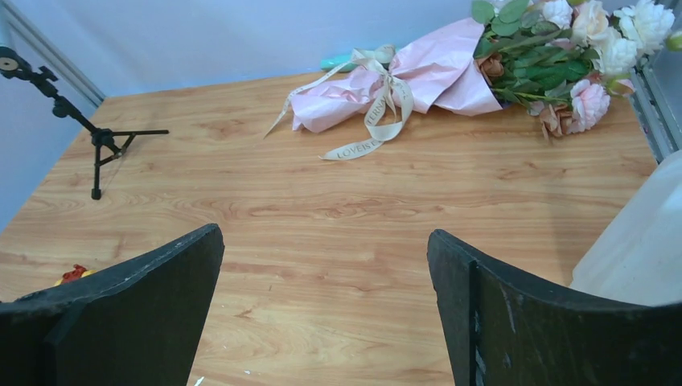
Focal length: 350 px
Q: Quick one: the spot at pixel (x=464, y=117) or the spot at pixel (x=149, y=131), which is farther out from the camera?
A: spot at pixel (x=149, y=131)
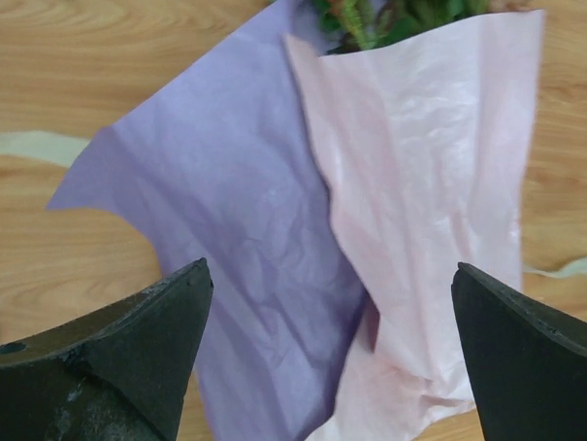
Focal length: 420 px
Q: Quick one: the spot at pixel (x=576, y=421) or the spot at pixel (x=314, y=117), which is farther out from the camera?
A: spot at pixel (x=314, y=117)
